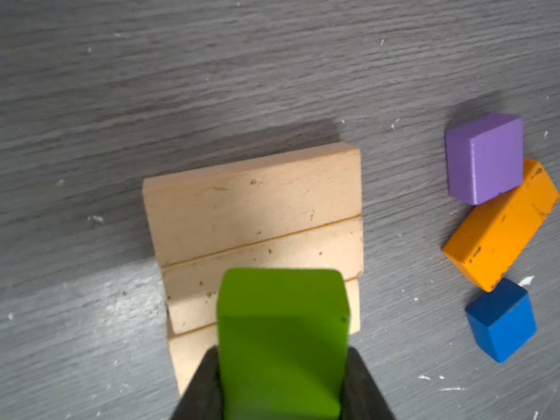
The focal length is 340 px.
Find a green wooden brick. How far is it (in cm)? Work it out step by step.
Pixel: (281, 310)
Edges: (221, 378), (343, 378)
Size in the image = 343 - 221 = 122 px
Physical size ≈ 2.6 cm
Distance from the camera = focal length · physical size / size in the image = 340 · 2.6 / 122 = 7.2 cm
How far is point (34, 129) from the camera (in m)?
0.099
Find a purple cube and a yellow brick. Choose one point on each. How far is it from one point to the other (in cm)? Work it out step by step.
Purple cube: pixel (484, 144), depth ≈ 13.9 cm
Yellow brick: pixel (501, 225), depth ≈ 15.5 cm
Gap across the image ≈ 3.8 cm
Depth gap = 15.5 - 13.9 = 1.6 cm
Distance = √(gap across the image² + depth gap²) = √(3.8² + 1.6²) = 4.1 cm
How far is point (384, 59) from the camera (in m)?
0.132
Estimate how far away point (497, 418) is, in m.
0.219
